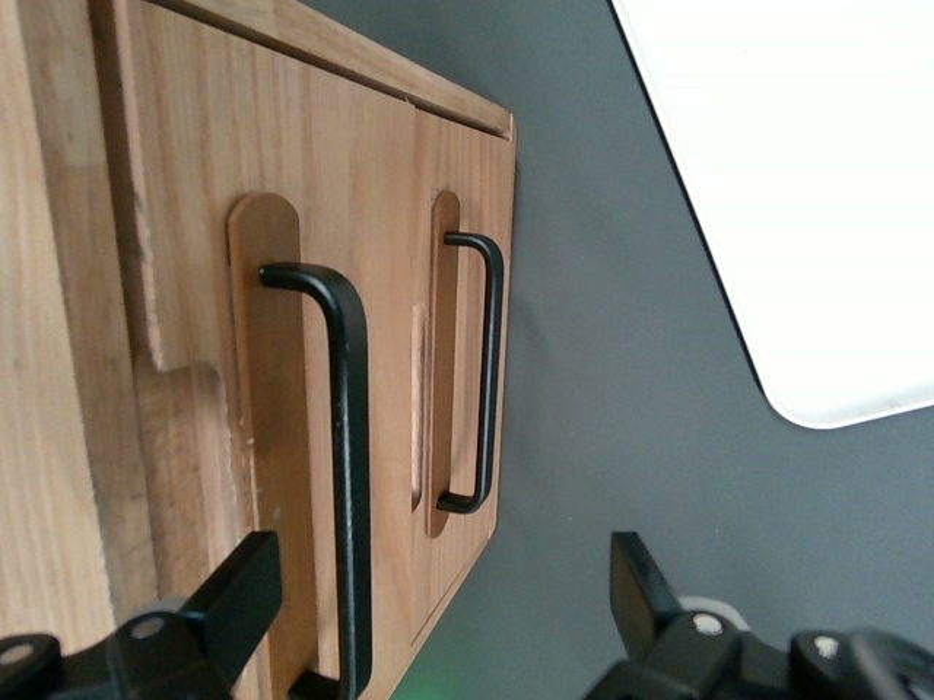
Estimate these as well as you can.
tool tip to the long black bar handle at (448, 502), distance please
19.7 centimetres
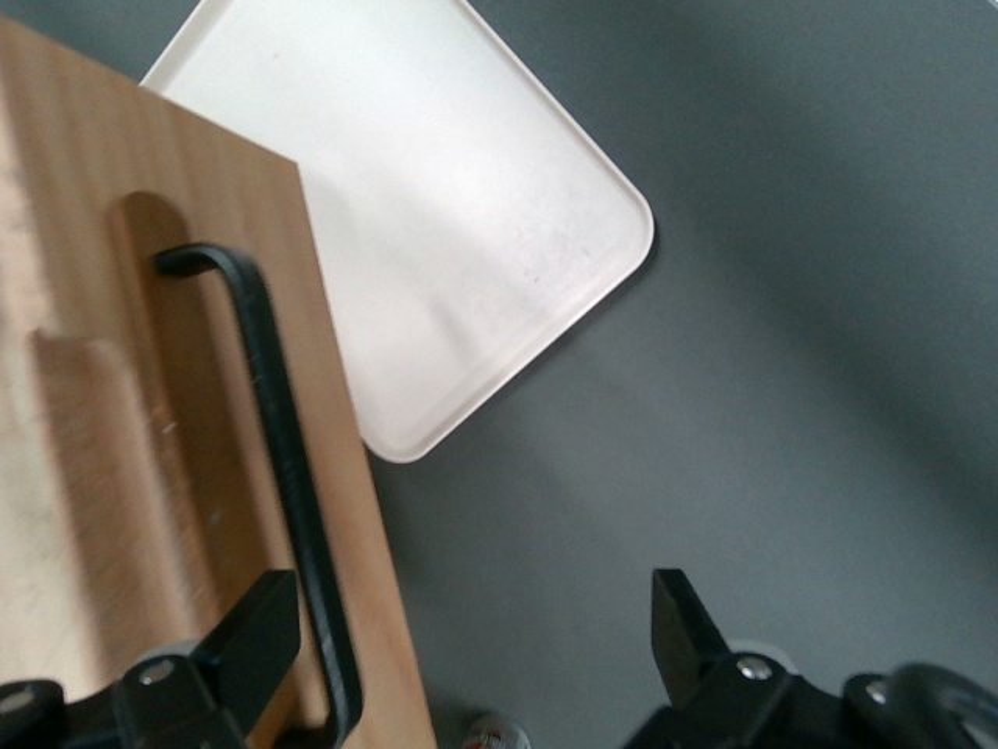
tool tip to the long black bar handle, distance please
13.0 centimetres
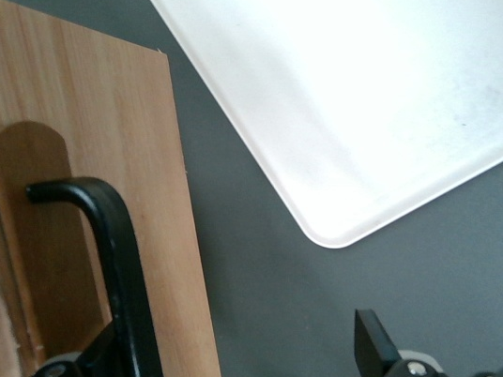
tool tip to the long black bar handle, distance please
7.9 centimetres
